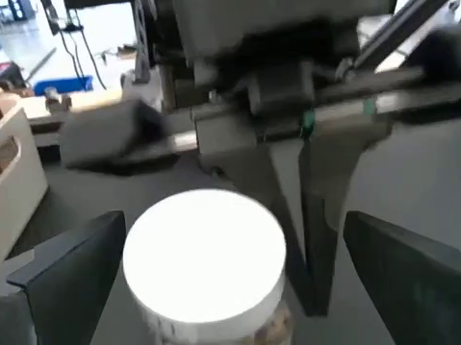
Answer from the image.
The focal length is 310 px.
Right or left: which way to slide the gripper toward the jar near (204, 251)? Left.
